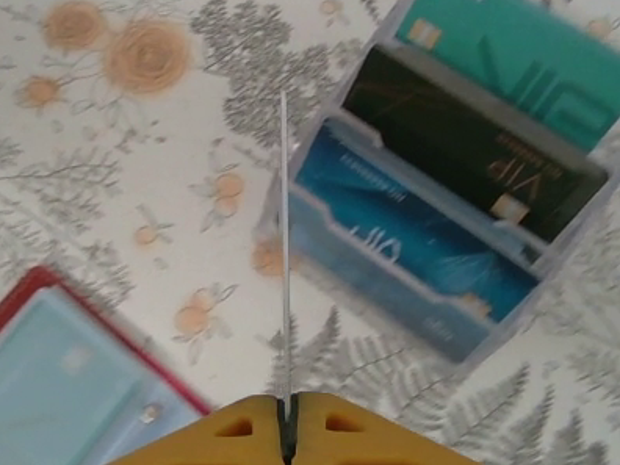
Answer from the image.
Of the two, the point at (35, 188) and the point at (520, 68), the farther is the point at (35, 188).
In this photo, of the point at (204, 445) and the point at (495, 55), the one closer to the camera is the point at (204, 445).
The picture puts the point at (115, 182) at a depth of 27.7 cm.
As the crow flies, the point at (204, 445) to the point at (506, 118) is 17.6 cm.
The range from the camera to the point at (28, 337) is 24.7 cm.
